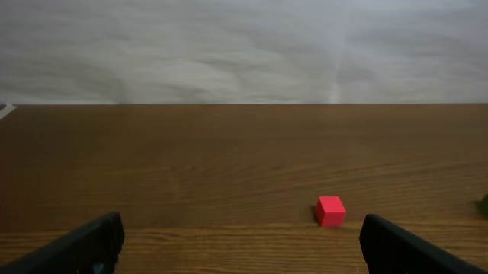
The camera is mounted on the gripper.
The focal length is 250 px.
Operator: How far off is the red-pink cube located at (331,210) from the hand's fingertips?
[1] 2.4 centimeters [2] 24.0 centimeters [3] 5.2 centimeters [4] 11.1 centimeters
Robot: [2] 24.0 centimeters
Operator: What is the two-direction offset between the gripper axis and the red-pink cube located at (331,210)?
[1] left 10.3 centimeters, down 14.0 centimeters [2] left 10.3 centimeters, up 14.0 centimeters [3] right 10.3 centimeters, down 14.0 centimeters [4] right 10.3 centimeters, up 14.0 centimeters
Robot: [3] right 10.3 centimeters, down 14.0 centimeters
